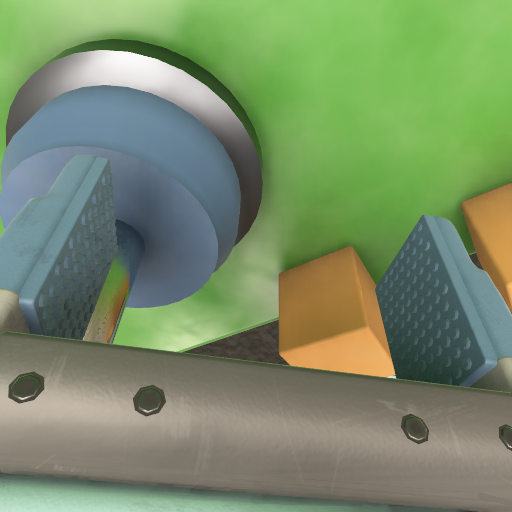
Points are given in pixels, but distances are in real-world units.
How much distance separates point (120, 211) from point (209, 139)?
0.045m

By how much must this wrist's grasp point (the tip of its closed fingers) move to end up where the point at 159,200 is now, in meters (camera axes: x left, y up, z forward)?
(0.037, 0.013, 0.014)

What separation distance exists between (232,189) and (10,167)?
0.084 meters

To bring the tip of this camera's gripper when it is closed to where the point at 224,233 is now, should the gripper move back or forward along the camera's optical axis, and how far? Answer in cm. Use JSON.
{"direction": "forward", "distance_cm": 3.6}

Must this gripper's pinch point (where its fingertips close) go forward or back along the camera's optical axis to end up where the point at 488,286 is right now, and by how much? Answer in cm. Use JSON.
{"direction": "back", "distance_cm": 2.7}

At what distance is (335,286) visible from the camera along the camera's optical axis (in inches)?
8.53

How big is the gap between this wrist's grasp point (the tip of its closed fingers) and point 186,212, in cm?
3.4

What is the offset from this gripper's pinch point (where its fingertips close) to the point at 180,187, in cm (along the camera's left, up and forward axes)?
(2.9, 1.7, 1.0)

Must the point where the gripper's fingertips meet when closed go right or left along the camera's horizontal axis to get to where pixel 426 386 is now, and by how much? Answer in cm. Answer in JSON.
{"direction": "right", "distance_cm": 2.9}

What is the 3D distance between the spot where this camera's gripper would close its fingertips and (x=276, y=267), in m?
0.118

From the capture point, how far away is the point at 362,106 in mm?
175

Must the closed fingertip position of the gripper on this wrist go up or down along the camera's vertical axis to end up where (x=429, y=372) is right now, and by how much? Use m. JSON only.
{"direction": "down", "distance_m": 0.039}

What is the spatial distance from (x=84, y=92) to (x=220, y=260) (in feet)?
0.282

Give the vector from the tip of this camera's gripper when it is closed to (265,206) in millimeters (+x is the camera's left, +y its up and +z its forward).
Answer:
(-3, 19, 84)

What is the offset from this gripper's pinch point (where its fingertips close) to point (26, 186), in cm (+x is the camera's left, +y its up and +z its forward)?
(8.5, 1.7, 1.2)

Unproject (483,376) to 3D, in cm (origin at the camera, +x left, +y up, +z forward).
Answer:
(-5.3, -2.8, 9.1)

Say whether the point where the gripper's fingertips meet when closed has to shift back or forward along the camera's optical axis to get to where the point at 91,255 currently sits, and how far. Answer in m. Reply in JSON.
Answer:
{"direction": "back", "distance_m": 0.025}

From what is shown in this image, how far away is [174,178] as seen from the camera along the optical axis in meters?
0.139

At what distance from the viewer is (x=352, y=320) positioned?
0.644ft

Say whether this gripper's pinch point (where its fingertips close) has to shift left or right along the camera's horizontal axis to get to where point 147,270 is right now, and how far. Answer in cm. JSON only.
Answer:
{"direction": "left", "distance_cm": 4.9}
